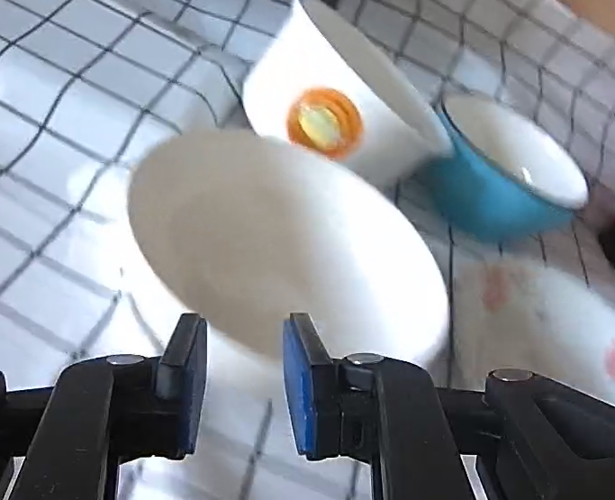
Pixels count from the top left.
Prompt: Of the two, the blue bowl at column 500, row 173 and the spot at column 46, row 364, which one is farther back?
Response: The blue bowl at column 500, row 173.

Prompt: What's the depth of the plain white bowl at column 286, row 247 in this frame, in centimetres? Spell it out.
Response: Thirty-eight centimetres.

Prompt: How far is the orange logo at column 339, row 104 from me, looking through this camera, in centimetres? Spell it out.
Response: Thirty-nine centimetres.

Prompt: Compared with the spot at column 203, row 474, is the spot at column 329, row 163 closer to the camera?
Response: No.

Prompt: Give me the range from the camera to the flowered white plate at column 563, row 338. Give it in centimetres. Spell it out.
Response: Forty-four centimetres.

Prompt: Compared with the spot at column 432, row 85, is the spot at column 189, row 246 farther from the camera?
Response: No.

